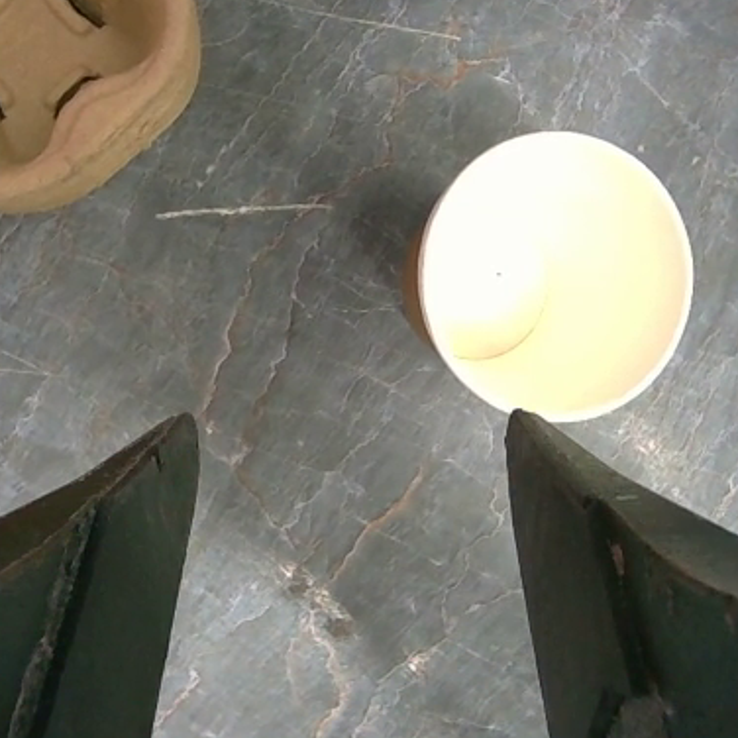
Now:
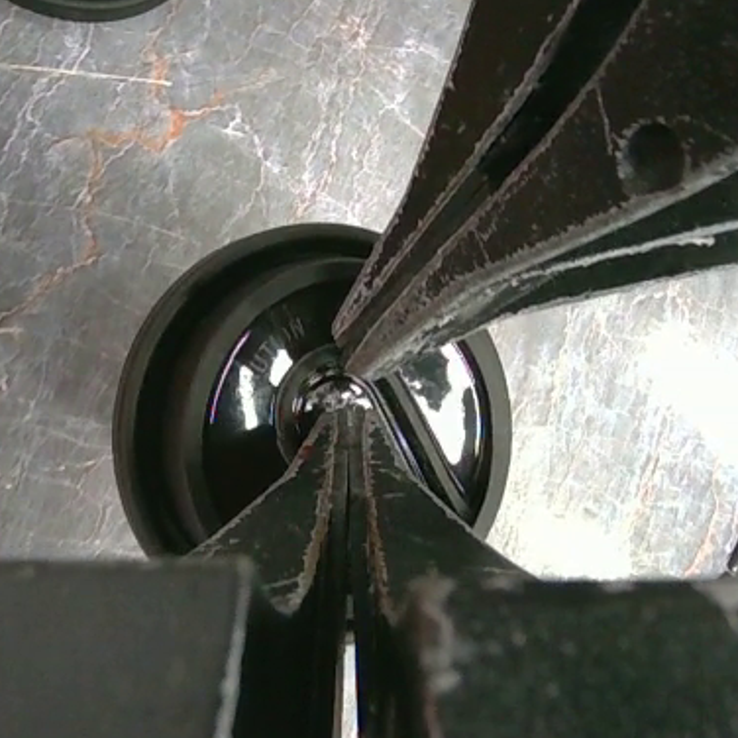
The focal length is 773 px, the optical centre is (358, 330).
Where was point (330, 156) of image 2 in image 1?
[577, 105]
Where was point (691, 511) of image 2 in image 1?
out of view
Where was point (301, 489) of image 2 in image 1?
on the gripper
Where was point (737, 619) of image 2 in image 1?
on the gripper
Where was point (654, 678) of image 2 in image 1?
on the gripper
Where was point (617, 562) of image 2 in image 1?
out of view
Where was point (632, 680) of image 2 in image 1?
on the gripper
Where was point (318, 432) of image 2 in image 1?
moved
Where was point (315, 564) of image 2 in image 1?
on the gripper
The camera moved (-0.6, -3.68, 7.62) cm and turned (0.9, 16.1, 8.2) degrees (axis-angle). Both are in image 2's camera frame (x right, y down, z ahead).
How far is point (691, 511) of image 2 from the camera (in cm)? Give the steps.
In image 1: out of view, so can't triangulate
Depth by eye ≈ 33.4 cm
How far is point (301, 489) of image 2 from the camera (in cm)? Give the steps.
In image 1: it moves with the camera, so can't triangulate
Depth by eye ≈ 10.3 cm
